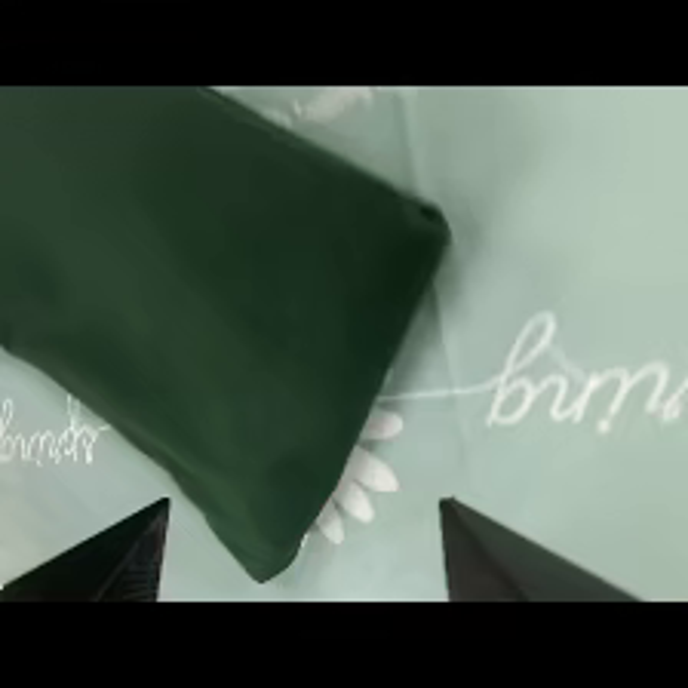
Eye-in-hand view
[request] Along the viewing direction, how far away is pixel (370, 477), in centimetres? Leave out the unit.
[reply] 29.3
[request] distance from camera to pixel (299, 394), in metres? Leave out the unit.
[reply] 0.282
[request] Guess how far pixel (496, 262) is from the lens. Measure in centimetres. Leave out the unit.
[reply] 25.0
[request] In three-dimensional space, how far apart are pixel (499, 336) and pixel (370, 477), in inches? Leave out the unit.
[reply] 3.2
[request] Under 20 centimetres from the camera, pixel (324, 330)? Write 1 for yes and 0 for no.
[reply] 0
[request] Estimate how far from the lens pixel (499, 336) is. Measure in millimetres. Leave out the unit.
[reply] 255
